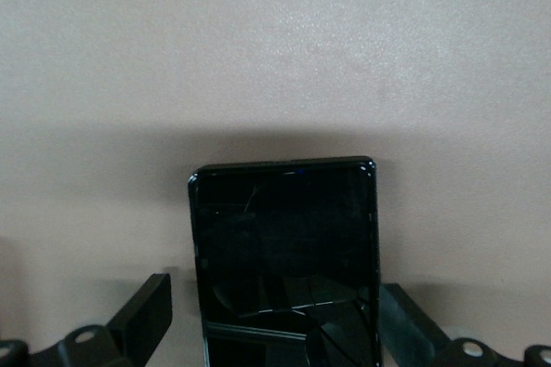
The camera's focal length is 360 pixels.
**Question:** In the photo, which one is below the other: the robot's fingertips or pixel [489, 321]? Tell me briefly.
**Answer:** In the photo, pixel [489, 321] is below the robot's fingertips.

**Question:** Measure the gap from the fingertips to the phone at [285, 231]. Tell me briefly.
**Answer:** The phone at [285, 231] lies roughly 4.6 cm from the fingertips.

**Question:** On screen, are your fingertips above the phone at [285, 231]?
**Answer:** No.

